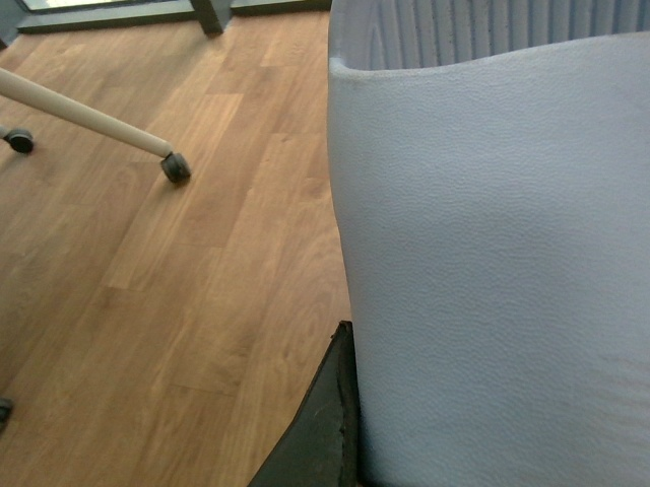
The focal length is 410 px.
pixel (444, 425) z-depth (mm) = 63
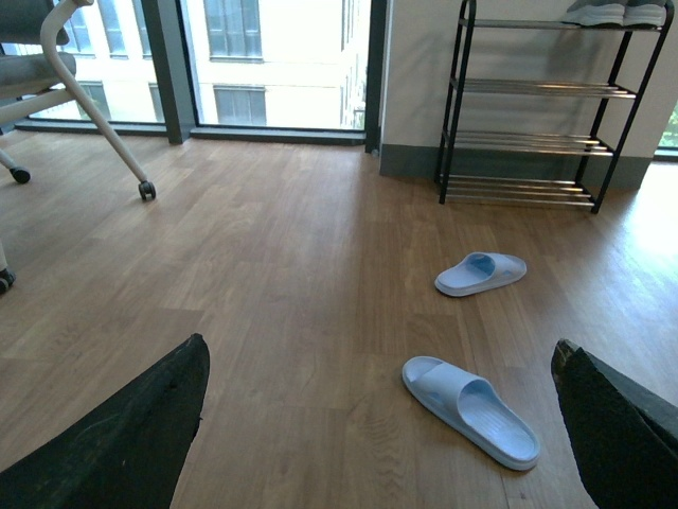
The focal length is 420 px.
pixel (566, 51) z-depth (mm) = 1244
